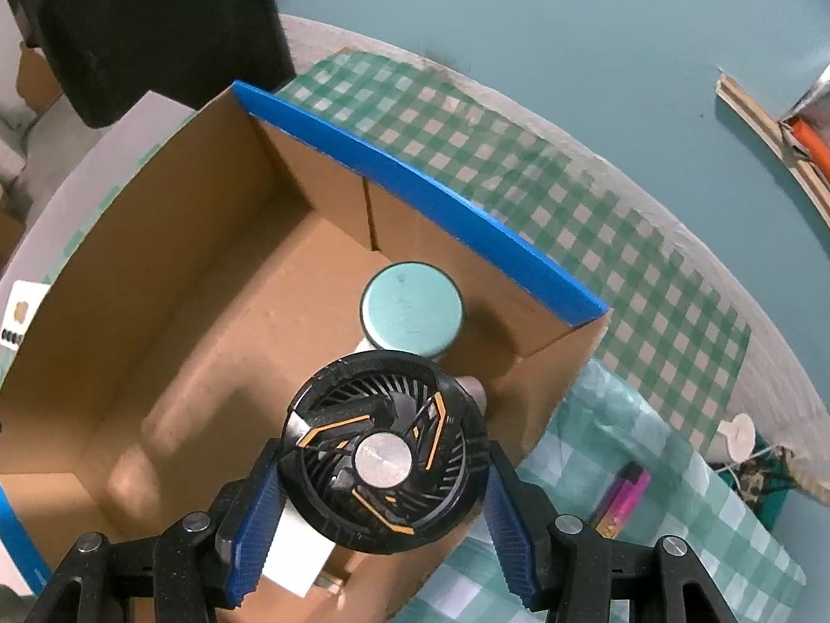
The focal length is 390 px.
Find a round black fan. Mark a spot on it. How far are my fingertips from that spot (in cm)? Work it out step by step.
Where the fingertips would meet: at (386, 457), depth ~ 12.9 cm
Round black fan: at (382, 457), depth ~ 10.6 cm
Ahead = object depth - fingertip depth = 10.6 - 12.9 = -2.3 cm
Right of the fingertips ~ -0.1 cm
Down from the fingertips ~ -0.7 cm
Total distance = sqrt(ahead**2 + right**2 + down**2) = sqrt((-2.3)**2 + (-0.1)**2 + (-0.7)**2) = 2.4 cm
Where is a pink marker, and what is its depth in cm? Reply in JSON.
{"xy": [627, 497], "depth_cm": 20.6}
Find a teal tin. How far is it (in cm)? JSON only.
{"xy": [412, 307], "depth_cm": 15.4}
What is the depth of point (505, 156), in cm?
62.9
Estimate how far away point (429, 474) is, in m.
0.10
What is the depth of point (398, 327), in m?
0.15
